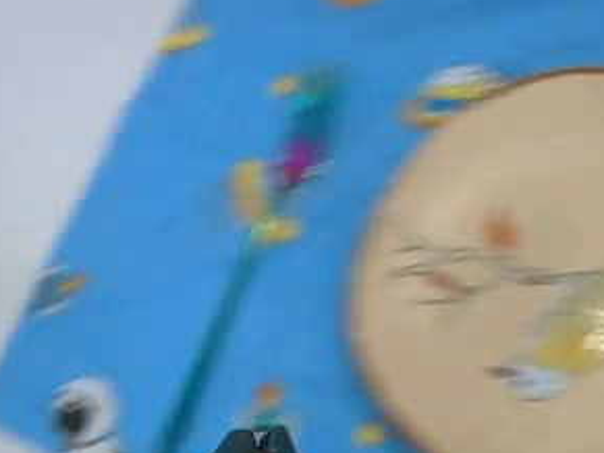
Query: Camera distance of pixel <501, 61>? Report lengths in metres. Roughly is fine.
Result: about 0.41 m
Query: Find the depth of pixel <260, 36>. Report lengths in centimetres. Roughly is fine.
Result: about 46 cm
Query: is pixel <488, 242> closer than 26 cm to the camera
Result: no
